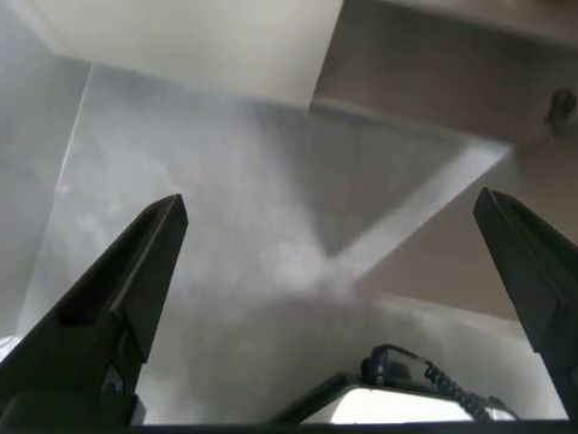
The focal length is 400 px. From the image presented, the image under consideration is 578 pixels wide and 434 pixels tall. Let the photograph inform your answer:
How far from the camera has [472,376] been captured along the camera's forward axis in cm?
75.7

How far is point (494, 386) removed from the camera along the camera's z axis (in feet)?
2.490

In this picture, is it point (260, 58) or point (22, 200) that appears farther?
point (22, 200)

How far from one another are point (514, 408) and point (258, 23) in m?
0.845

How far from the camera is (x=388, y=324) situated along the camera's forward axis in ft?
2.484

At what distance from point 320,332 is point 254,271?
6.80 inches

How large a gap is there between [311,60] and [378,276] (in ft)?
1.411

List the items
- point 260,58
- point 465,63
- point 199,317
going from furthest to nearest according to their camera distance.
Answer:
point 199,317 > point 465,63 > point 260,58

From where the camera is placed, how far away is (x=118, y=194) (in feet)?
2.476

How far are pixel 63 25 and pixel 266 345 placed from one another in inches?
24.19

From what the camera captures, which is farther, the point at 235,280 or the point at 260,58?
the point at 235,280

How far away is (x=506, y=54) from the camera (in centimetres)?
66.7

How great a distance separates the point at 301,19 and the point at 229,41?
0.122 m

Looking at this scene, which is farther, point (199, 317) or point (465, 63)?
point (199, 317)

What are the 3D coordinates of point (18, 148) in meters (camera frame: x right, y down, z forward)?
(-0.425, -0.107, 0.626)

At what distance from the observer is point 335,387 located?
523 mm

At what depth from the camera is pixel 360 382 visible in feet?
1.709

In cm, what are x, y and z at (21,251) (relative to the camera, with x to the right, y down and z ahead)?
(-46.6, 6.0, 68.9)

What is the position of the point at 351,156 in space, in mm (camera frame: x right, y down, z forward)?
(127, -122, 796)

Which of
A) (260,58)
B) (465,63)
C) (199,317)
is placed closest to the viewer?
(260,58)

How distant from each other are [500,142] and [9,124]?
788 millimetres

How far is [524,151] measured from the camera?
64.3 centimetres

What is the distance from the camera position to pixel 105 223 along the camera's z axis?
2.446 ft
